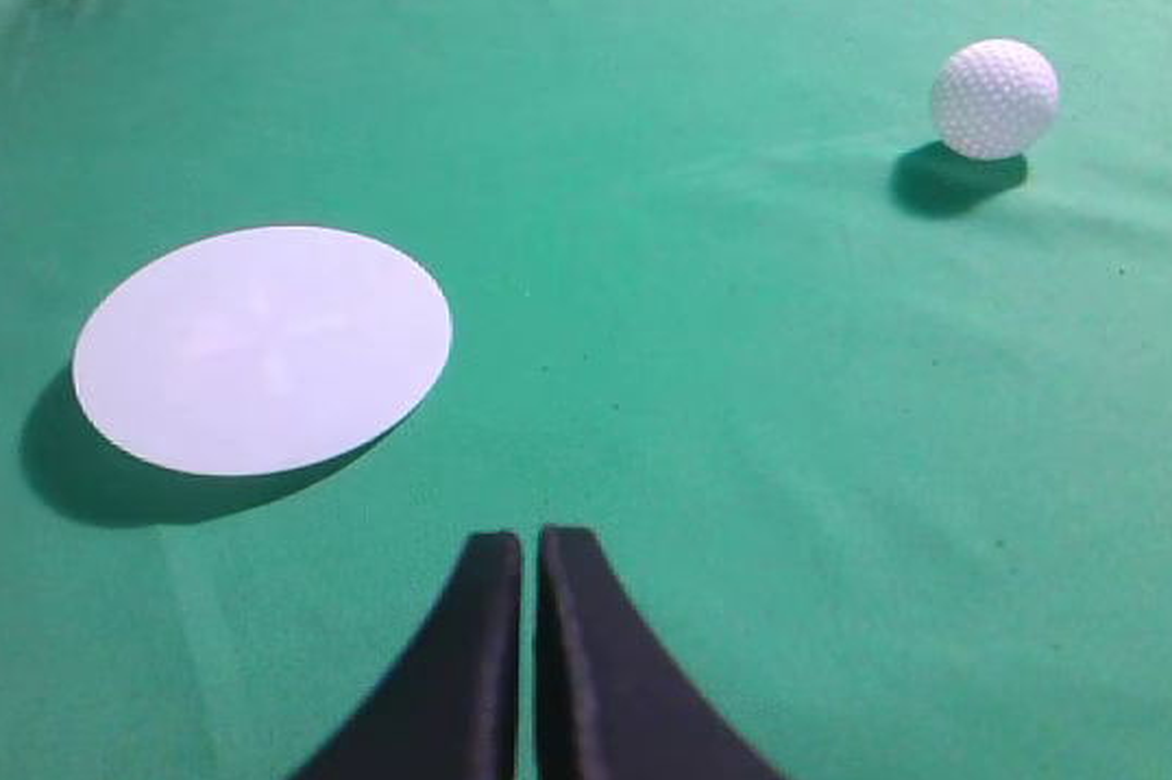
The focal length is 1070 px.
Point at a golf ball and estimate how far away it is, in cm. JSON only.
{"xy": [994, 99], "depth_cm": 34.9}
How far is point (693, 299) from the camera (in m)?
0.34
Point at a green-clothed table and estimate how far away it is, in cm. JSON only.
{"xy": [689, 345], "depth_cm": 32.5}
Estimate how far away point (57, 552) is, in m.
0.30
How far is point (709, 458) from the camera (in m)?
0.29
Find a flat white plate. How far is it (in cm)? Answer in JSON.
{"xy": [264, 351], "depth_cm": 34.2}
